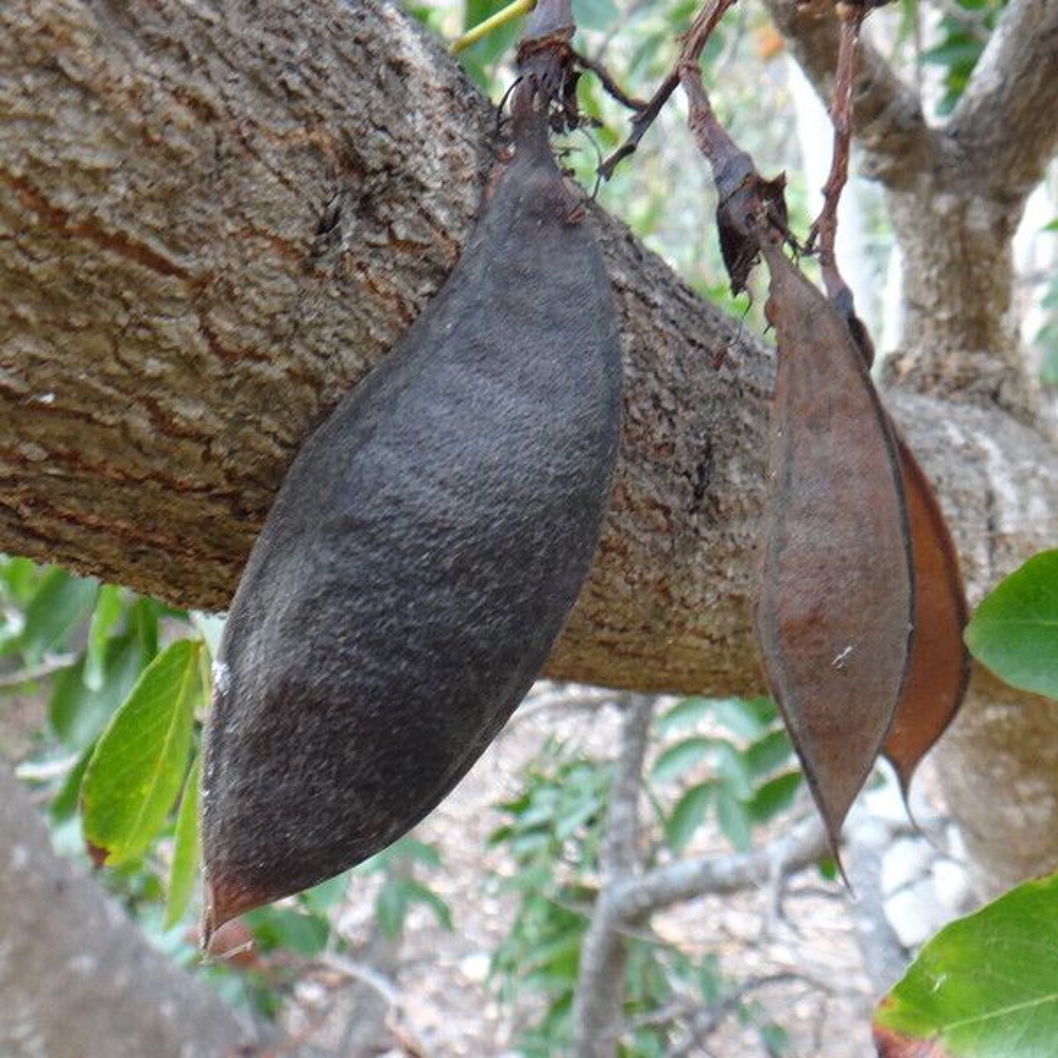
Looking at the picture, what's the actual width of the reddish brown seed pod at (420, 551)? Write numbers in words.
Answer: Four centimetres
Before I go further, how long is the reddish brown seed pod at (420, 551)? Write numbers in words.
Answer: Thirteen centimetres
Between the green leaf at (141, 757) and the reddish brown seed pod at (420, 551), what's closest to the camera?
Answer: The reddish brown seed pod
Tell me how long the green leaf at (141, 757) is, end to end. Write numbers in words.
Answer: Four centimetres
